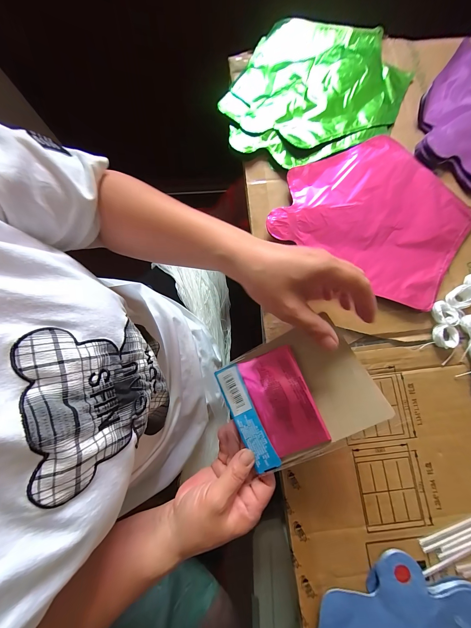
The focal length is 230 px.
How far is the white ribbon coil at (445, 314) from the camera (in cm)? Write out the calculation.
Edges: (431, 314), (459, 314)
Actual span ≈ 3.5 cm
Span in the image = 459 - 431 = 28 px
Depth = focal length * actual span / span in the image = 230 * 3.5 / 28 = 28.8 cm
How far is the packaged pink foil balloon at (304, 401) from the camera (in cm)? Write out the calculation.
Edges: (235, 426), (362, 365)
Actual span ≈ 14.5 cm
Span in the image = sqrt((362 - 235)^2 + (426 - 365)^2) = 141 px
Depth = focal length * actual span / span in the image = 230 * 14.5 / 141 = 23.7 cm
